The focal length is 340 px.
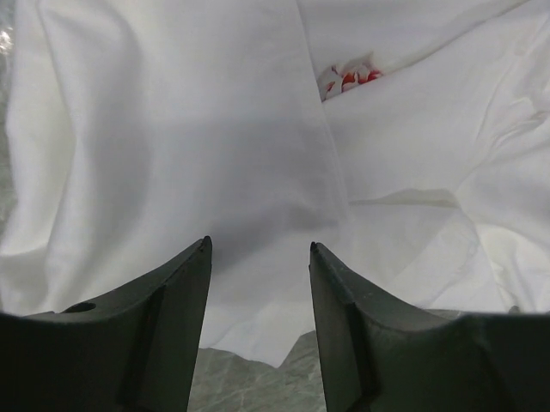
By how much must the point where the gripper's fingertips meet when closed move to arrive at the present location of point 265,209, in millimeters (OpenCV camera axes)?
(1, -17, 33)

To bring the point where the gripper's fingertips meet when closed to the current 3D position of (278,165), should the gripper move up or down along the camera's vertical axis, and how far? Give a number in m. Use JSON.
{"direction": "up", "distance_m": 0.041}

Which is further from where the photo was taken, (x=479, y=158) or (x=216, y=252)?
(x=479, y=158)

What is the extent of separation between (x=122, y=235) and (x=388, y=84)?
0.161m

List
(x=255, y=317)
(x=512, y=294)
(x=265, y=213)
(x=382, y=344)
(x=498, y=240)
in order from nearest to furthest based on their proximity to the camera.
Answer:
1. (x=382, y=344)
2. (x=265, y=213)
3. (x=255, y=317)
4. (x=498, y=240)
5. (x=512, y=294)

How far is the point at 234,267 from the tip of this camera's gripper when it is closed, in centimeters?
4.8

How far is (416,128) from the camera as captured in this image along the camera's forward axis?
0.199 metres

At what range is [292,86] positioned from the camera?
173 millimetres

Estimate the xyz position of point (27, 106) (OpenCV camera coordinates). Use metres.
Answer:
(-0.108, -0.045, 0.147)

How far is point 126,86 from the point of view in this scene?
0.150 metres

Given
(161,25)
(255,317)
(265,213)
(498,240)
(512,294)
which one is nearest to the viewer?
(161,25)

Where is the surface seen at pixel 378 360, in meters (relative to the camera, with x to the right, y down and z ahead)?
(0.017, 0.024, 0.054)

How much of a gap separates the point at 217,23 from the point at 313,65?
0.051 meters

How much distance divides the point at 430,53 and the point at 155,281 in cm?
18.1

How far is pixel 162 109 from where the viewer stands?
0.158 metres

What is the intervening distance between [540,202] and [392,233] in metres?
0.123

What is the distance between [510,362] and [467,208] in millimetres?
233

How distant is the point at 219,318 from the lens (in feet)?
0.681

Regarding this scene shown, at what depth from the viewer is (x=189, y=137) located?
16.4cm

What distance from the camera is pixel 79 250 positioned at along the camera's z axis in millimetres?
157

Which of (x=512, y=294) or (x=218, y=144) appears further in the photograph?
(x=512, y=294)

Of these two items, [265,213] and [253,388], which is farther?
[253,388]

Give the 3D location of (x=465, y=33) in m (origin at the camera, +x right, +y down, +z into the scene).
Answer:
(0.105, -0.095, 0.182)

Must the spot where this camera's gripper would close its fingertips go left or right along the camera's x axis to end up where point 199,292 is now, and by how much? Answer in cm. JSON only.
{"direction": "left", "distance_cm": 2.2}

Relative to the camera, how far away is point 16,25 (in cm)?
13.8

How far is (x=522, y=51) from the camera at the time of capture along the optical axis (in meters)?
0.194

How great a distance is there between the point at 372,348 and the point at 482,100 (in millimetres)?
202
